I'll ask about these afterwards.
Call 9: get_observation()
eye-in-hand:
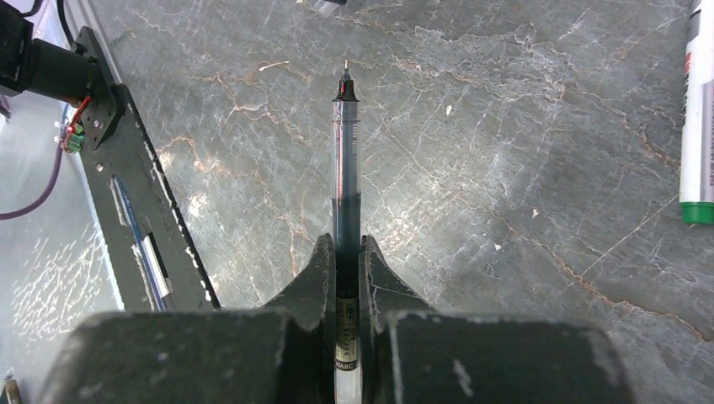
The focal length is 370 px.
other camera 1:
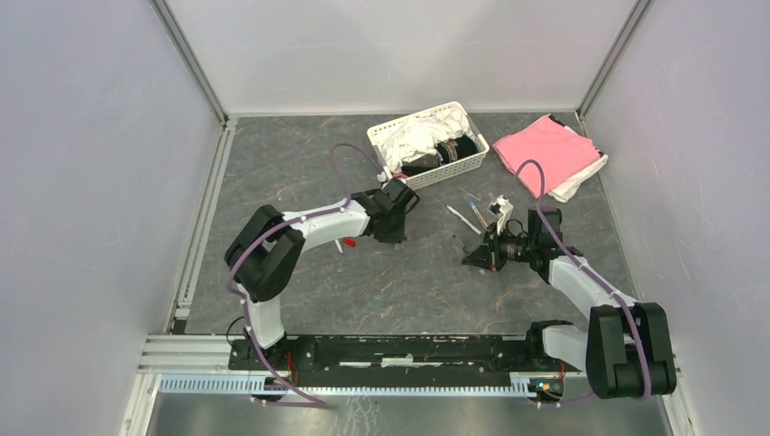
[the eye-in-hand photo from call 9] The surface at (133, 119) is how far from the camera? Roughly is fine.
16 inches

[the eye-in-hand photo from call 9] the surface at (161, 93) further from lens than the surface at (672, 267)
Yes

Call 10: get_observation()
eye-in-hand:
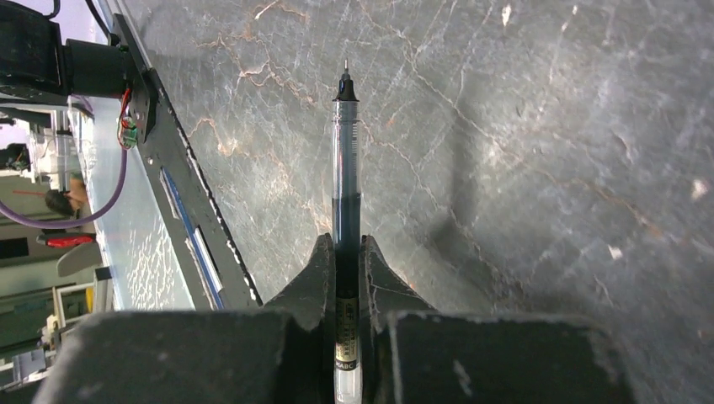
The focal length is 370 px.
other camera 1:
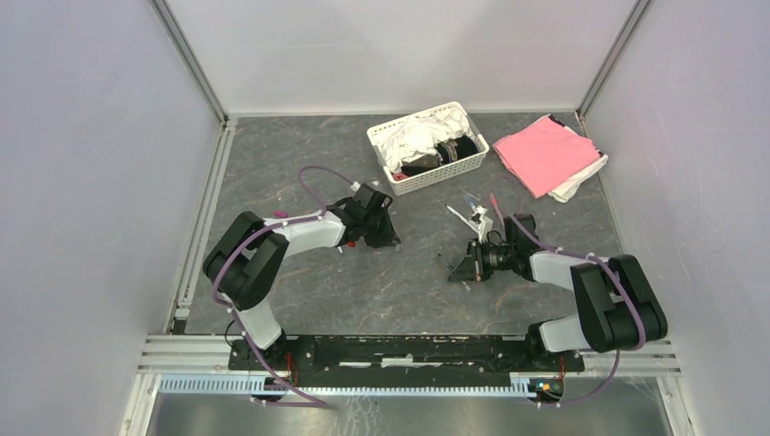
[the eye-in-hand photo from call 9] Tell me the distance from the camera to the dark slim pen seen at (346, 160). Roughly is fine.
5 inches

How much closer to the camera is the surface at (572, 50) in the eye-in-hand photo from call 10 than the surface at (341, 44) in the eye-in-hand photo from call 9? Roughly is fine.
6 inches

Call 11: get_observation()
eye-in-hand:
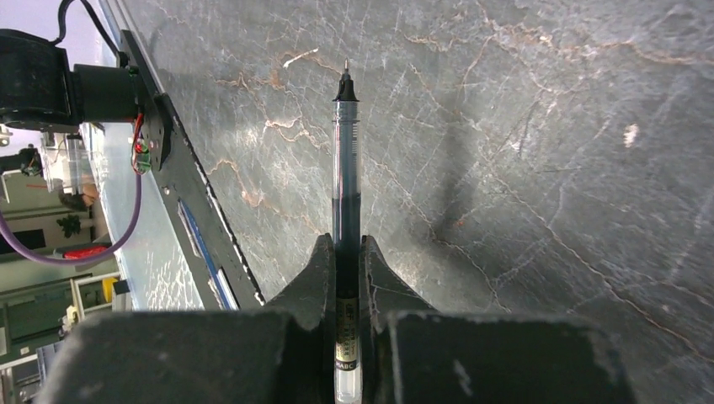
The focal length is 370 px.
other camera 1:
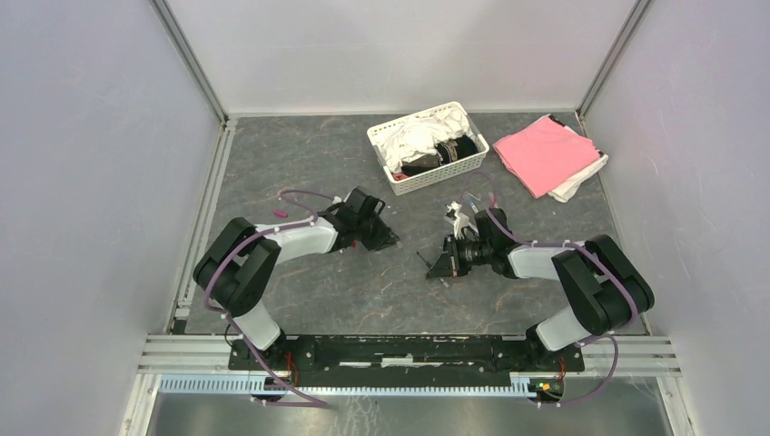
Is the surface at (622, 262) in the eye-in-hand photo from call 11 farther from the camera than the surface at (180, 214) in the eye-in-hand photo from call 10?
No

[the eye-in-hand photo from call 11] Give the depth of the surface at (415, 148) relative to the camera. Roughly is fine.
6 inches

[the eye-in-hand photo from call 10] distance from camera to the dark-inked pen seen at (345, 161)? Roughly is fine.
5 inches

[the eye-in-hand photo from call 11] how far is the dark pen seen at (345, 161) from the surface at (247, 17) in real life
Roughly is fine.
7 inches

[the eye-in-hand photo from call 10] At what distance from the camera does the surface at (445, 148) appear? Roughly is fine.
5 inches

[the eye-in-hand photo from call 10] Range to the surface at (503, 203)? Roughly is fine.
5 inches

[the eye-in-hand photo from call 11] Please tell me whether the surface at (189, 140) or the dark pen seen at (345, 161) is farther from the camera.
The surface at (189, 140)

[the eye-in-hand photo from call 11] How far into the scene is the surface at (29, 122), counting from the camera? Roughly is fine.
14 inches

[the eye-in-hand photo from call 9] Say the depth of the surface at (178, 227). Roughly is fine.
13 inches

